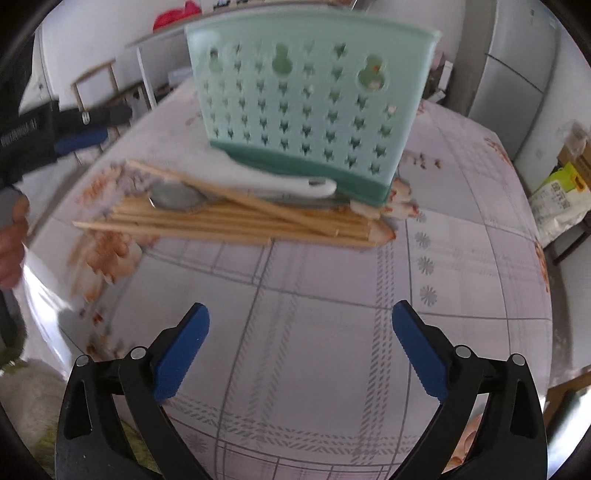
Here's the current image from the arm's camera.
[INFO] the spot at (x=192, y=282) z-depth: 14 centimeters
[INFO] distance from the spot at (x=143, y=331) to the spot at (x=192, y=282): 5 centimeters
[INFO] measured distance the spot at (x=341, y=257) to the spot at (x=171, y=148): 25 centimeters
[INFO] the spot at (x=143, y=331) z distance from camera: 12 centimeters
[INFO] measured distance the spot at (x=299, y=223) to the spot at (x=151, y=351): 13 centimeters
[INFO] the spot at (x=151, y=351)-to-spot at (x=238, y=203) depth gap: 11 centimeters
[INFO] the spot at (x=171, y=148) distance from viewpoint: 24 centimeters
